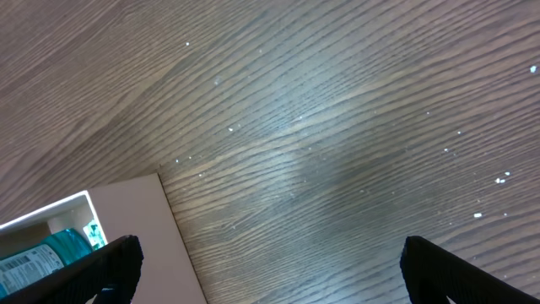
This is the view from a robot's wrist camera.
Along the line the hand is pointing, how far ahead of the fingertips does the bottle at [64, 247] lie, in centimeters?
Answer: 17.7 centimeters along the approach axis.
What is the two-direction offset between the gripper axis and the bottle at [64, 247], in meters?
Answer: It's 0.248 meters to the left and 0.173 meters down in the gripper's frame.
